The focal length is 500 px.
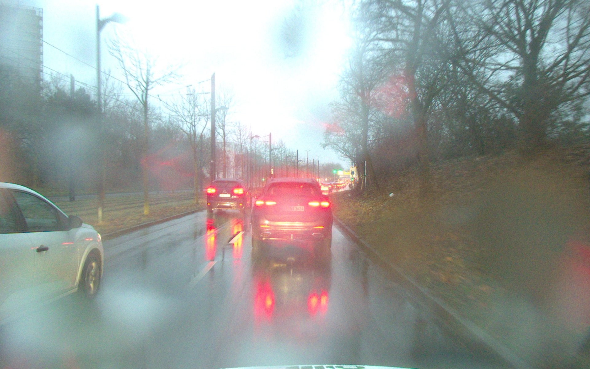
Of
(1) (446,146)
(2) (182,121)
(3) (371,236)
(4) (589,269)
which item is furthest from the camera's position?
(2) (182,121)

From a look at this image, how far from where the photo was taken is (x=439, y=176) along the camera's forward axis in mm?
18582

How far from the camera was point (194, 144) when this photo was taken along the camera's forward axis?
29.7 meters

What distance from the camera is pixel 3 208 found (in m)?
4.41

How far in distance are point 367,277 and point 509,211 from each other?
3068mm

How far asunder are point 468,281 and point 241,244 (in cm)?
509

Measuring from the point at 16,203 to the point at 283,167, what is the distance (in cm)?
622

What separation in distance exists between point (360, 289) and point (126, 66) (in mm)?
13693

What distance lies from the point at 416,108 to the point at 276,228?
767 cm

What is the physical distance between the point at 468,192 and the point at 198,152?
19821 millimetres

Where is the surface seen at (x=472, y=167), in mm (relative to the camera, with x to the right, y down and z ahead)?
(5766, -456, 16555)

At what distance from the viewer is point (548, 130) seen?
41.7 feet

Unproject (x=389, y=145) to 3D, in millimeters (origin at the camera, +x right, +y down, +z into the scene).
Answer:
(6398, -2414, 35291)

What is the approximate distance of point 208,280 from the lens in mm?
7828

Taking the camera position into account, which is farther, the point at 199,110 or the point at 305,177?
the point at 199,110

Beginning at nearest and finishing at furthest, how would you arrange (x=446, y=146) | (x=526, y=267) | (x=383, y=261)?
(x=526, y=267) < (x=383, y=261) < (x=446, y=146)

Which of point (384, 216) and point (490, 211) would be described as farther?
point (384, 216)

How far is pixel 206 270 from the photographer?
28.6 ft

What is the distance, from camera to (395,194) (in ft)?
71.0

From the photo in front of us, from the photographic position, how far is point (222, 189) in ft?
74.3

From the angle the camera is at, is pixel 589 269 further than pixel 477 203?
No

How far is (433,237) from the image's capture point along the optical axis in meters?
10.7

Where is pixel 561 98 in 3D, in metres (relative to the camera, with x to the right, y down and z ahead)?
(6.63, -2.00, 12.58)
